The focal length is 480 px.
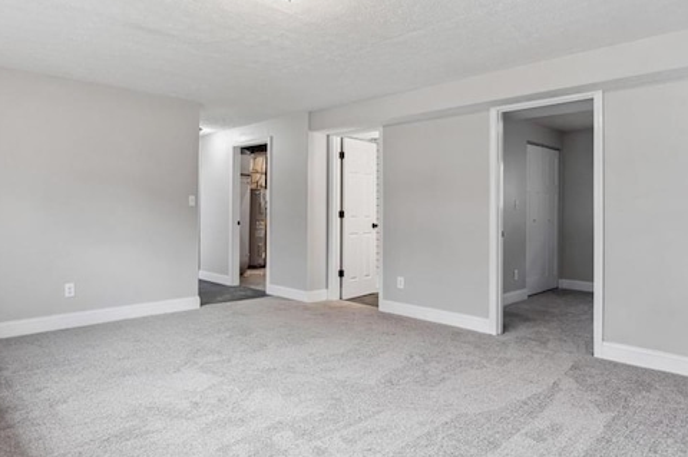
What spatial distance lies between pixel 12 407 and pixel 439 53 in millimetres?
3587

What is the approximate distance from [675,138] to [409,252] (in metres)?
2.44

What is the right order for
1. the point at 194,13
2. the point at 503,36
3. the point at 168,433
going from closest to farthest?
1. the point at 168,433
2. the point at 194,13
3. the point at 503,36

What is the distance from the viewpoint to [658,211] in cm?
362

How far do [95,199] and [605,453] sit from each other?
14.2ft

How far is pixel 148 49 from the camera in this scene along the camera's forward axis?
11.2ft

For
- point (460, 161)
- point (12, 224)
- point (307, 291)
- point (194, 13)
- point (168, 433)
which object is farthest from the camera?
point (307, 291)

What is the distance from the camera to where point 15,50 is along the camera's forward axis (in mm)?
3386

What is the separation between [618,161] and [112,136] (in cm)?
440

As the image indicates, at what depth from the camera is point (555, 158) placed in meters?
7.12

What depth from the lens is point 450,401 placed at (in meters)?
2.87

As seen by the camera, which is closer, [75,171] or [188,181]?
[75,171]

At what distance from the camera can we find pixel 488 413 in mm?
2726

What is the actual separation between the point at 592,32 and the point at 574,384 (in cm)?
227

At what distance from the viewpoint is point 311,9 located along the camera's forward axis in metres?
2.81

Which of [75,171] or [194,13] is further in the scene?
[75,171]

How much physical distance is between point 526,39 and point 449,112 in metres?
1.29

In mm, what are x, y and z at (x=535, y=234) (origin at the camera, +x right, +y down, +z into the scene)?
(2502, 62, 6625)

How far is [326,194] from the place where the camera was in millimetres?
5887

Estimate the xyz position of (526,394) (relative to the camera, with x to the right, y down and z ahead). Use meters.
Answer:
(1.07, 0.98, 3.03)

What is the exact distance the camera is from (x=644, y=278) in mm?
3703

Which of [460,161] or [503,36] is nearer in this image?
[503,36]

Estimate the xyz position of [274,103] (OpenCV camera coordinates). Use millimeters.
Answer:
(-785, -1400, 5291)
